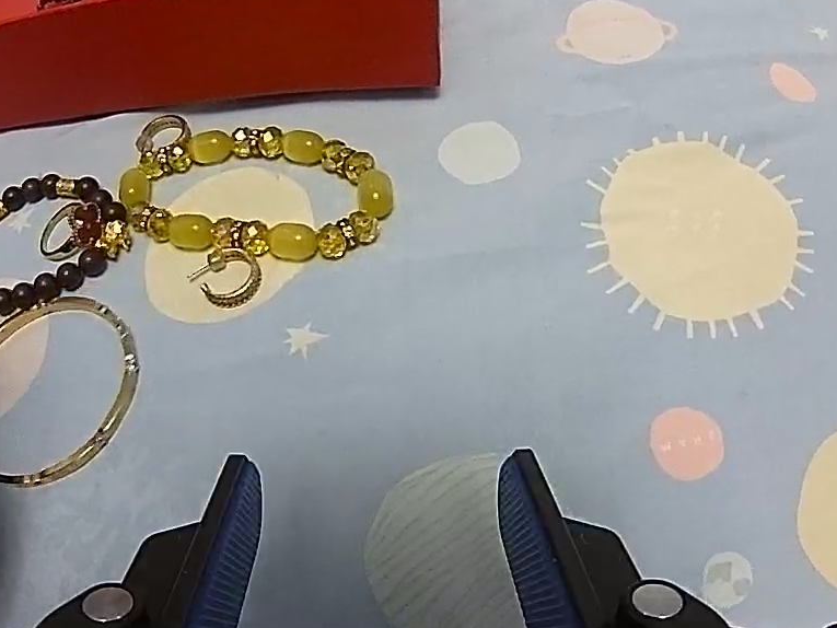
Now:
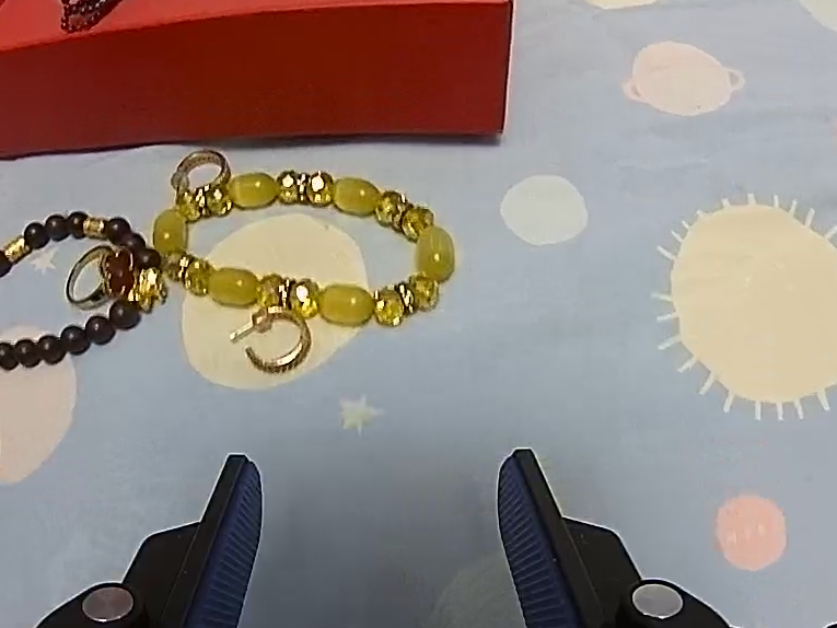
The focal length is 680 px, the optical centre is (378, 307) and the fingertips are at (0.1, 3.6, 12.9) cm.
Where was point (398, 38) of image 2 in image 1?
out of view
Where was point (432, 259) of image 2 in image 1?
[372, 198]
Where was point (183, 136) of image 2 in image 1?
[147, 103]
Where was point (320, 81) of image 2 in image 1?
[267, 42]
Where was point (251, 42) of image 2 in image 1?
[208, 13]
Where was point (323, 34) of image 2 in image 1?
[271, 1]
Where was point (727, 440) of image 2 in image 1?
[658, 356]
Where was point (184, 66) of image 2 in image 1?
[144, 34]
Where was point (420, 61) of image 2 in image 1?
[356, 19]
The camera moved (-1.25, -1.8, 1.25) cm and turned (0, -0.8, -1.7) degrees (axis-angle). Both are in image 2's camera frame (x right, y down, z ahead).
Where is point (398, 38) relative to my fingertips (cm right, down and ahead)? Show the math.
Match in image 1: out of view, so can't triangulate
Estimated depth ≈ 16.5 cm
Right of the camera ≈ 0.5 cm
Down from the camera ≈ -6.9 cm
From the fingertips = (right, down, depth) − fingertips = (0.5, -6.9, 16.5) − (0.1, 3.6, 12.9) = (0.4, -10.5, 3.6) cm
Between the fingers? no
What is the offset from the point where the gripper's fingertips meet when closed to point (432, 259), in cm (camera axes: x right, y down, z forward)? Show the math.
Match in image 1: (372, 198)
Lens distortion: small
Corrected for the turn = (372, 198) rotated by (0, 0.8, 1.7) degrees = (385, 198)
Parallax in y = 198 − 259 = -61 px
Pixels from centre = 198 − 307 = -109 px
Depth = (focal length × move down − pixels from centre × move ahead) ÷ parallax = (680 × (-1.8) − (-109) × 1.25) ÷ (-61) = (-1224 − (-136.25)) ÷ (-61) = -1087.75 ÷ (-61) = 17.8 cm
Right of the camera = (x − centre x) × depth ÷ focal length = (432 − 378) × 17.8 ÷ 680 = 1.4 cm
Down from the camera = (y − centre y) × depth ÷ focal length = (259 − 307) × 17.8 ÷ 680 = -1.3 cm
From the fingertips = (right, down, depth) − fingertips = (1.4, -1.3, 17.8) − (0.1, 3.6, 12.9) = (1.3, -4.9, 4.9) cm
Between the fingers? no
